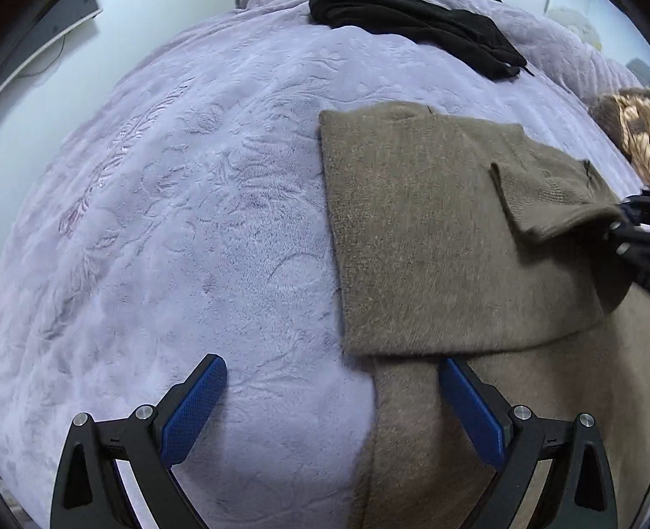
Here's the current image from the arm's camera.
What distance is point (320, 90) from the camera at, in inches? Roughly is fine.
About 8 in.

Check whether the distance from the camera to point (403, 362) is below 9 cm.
no

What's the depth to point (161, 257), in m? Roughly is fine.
Maybe 0.14 m.

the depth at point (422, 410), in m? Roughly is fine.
Looks like 0.10 m.

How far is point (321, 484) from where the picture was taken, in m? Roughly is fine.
That's 0.09 m.

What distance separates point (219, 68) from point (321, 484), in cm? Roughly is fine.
It comes to 44 cm.

